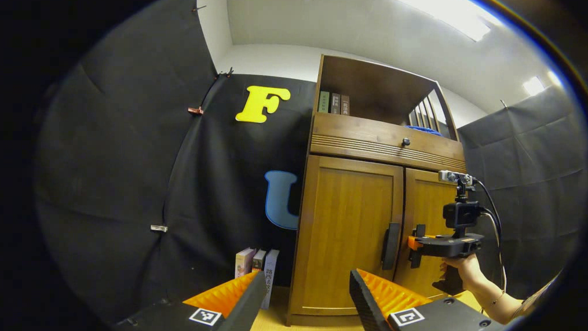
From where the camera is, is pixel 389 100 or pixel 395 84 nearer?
pixel 395 84

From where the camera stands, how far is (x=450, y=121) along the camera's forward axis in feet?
1.784

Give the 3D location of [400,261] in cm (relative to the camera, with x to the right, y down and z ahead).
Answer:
(29.9, 30.3, 39.4)

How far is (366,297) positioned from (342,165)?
426mm

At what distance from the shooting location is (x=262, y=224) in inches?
34.17

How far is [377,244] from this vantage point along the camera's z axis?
420 millimetres

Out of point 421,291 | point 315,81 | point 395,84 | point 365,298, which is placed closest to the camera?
point 365,298

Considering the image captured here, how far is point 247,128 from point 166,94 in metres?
0.504

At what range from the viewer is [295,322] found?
357 mm

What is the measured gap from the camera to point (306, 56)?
5.376 feet

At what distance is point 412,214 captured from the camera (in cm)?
43.4

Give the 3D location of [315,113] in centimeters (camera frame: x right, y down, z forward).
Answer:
(6.4, -18.6, 55.6)

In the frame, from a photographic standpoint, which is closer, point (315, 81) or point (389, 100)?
point (389, 100)

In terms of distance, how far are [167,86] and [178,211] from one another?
2.284 ft

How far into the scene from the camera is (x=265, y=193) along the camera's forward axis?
914 mm

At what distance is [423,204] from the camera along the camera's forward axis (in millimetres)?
440

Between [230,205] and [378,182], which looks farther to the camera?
[230,205]

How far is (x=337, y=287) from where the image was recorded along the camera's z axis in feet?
1.282

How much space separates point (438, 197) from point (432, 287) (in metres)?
0.351

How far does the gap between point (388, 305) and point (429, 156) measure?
578 millimetres

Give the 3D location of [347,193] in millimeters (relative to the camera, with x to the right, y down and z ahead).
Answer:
(141, 83, 466)

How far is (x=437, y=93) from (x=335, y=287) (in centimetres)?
101.7

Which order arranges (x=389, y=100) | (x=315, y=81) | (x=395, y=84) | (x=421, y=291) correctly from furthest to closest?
(x=315, y=81) → (x=389, y=100) → (x=395, y=84) → (x=421, y=291)
